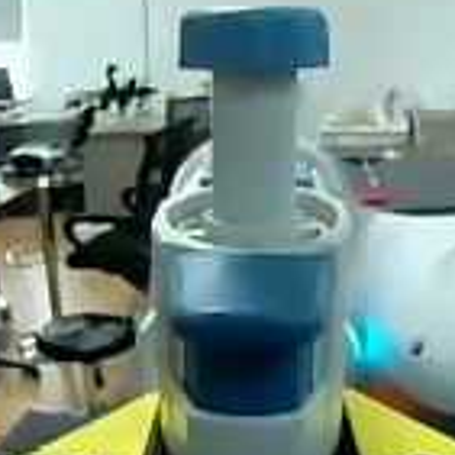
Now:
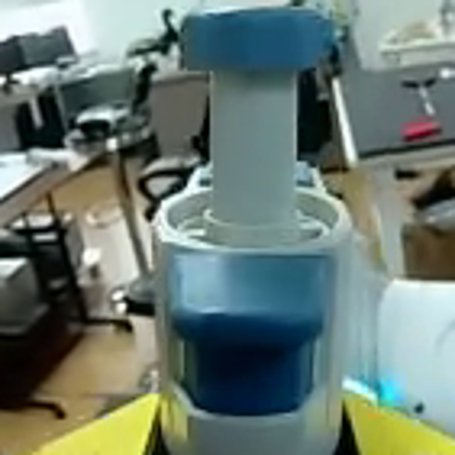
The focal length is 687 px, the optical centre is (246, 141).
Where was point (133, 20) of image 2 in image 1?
[76, 73]
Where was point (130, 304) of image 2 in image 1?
[43, 349]
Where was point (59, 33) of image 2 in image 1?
[0, 75]
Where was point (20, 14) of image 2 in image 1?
out of view
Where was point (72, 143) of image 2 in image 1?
[2, 176]
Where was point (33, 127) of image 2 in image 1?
out of view
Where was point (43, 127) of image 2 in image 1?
out of view
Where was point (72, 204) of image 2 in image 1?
out of view
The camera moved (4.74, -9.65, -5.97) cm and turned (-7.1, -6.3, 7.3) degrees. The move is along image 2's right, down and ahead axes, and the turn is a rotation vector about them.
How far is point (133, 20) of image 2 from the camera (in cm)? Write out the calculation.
Same point in image 1: (76, 73)
Lens distortion: too large to triangulate
Depth by eye ≈ 561.8 cm
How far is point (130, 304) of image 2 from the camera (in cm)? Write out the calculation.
Same point in image 1: (43, 349)
Lens distortion: too large to triangulate
Depth by eye ≈ 212.8 cm
